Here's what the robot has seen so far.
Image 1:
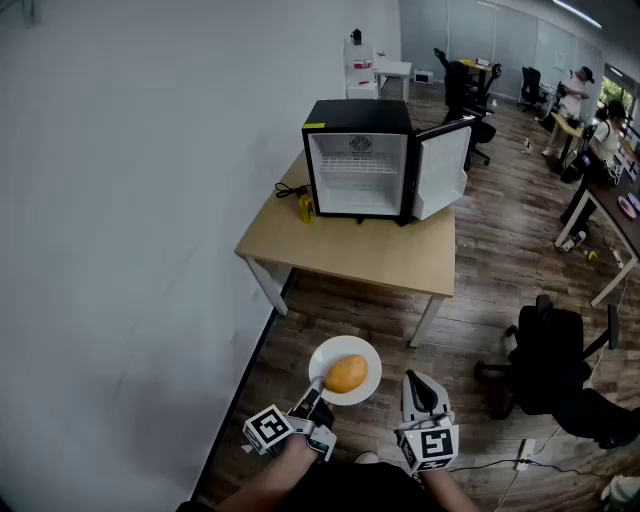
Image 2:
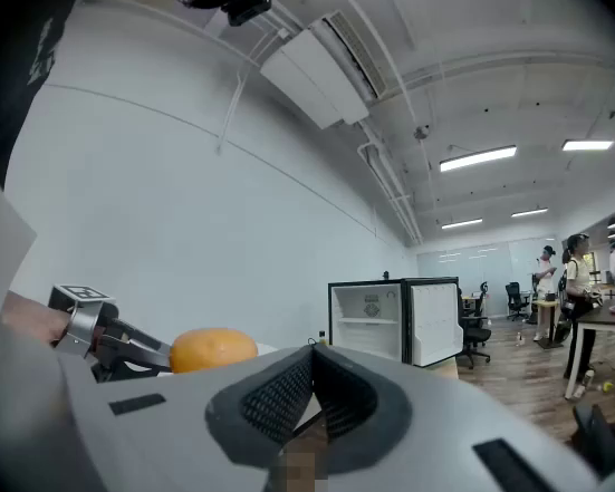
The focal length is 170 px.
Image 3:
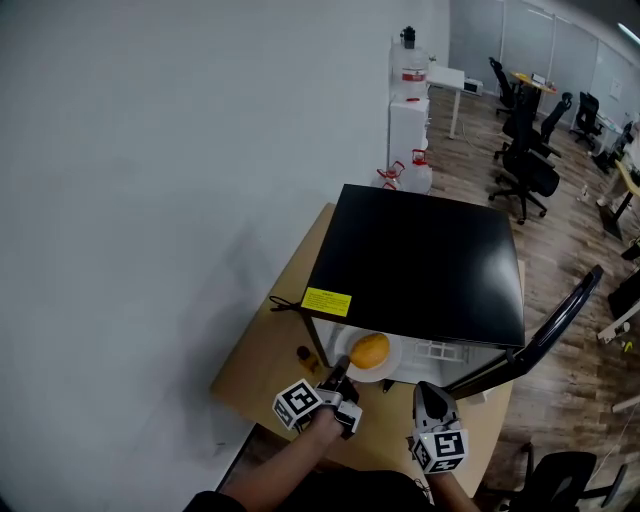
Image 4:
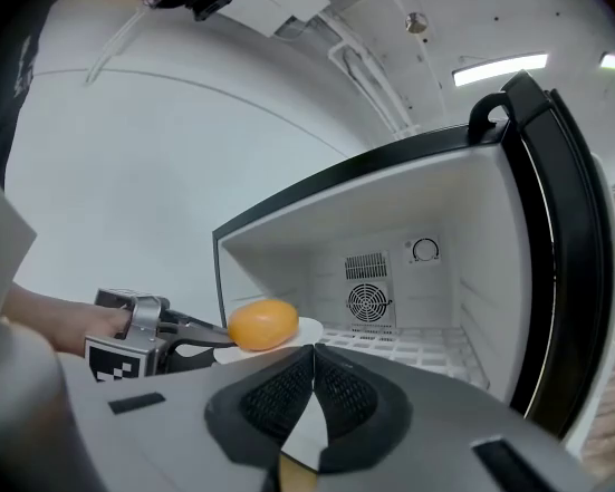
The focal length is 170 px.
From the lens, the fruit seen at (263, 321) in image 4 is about 0.18m away.
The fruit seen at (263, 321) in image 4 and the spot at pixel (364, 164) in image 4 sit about 0.19m from each other.
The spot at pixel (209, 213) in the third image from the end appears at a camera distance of 0.82m.
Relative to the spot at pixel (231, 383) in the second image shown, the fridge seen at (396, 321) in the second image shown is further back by 0.64m.
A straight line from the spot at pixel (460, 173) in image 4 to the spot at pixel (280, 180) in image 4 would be 0.87m long.
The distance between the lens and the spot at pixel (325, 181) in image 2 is 1.72m.
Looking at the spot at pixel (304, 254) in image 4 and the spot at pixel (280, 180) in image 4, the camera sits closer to the spot at pixel (304, 254) in image 4.
